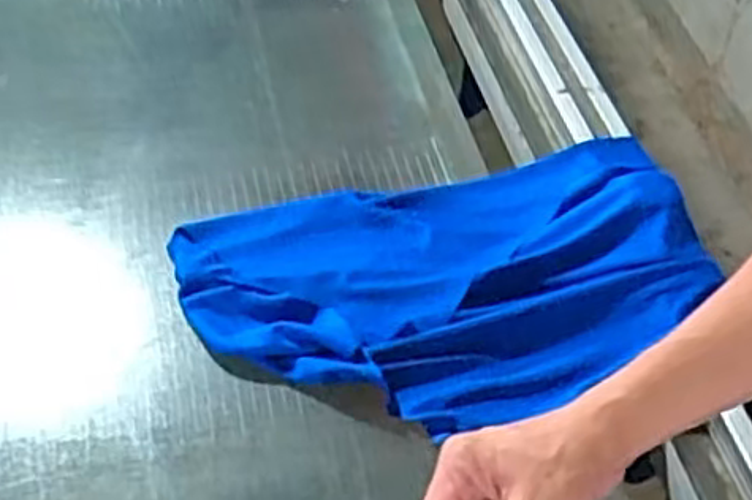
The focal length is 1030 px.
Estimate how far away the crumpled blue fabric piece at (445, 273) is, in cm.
76.9
